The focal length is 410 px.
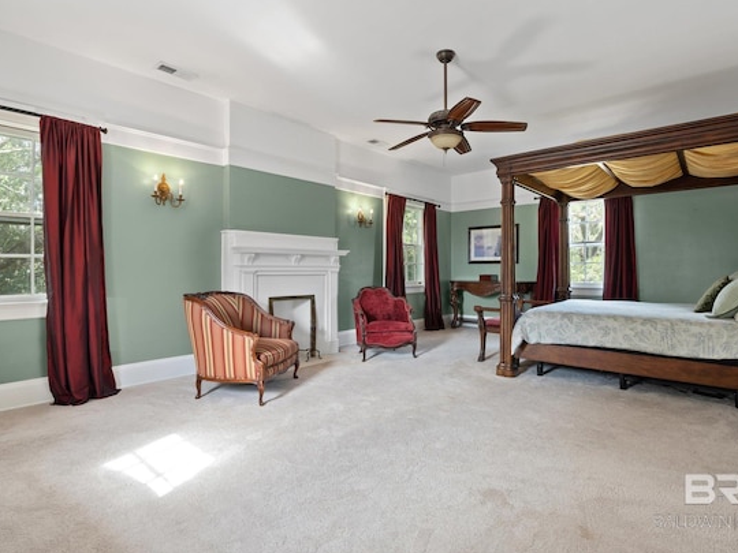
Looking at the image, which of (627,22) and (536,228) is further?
(536,228)

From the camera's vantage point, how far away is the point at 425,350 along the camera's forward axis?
567cm

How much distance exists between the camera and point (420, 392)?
3.76 metres

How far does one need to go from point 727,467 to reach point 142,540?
9.95ft

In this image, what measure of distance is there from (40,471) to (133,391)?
159cm

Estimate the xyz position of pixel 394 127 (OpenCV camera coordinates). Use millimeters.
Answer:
(346, -1993, 5404)

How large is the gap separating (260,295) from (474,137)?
148 inches

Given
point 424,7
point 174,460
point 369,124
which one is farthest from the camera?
point 369,124

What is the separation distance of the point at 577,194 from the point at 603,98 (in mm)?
1411

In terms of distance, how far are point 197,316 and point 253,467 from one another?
5.70 feet

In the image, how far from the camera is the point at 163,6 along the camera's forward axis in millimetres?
3014

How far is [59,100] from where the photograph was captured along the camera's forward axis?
12.1 ft

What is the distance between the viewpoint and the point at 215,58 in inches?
147

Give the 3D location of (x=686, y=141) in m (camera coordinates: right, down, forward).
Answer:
(2.78, -1.18, 3.44)

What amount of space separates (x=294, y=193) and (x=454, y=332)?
149 inches

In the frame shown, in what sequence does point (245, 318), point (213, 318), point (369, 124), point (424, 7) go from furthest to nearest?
point (369, 124), point (245, 318), point (213, 318), point (424, 7)

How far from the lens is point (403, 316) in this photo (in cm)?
569

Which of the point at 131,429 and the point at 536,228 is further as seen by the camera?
the point at 536,228

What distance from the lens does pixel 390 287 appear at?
6.69m

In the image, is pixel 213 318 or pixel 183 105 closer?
pixel 213 318

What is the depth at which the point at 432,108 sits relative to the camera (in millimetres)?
4782

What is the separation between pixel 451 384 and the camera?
401 centimetres

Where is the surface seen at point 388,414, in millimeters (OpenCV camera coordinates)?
(162, 1088, 3213)
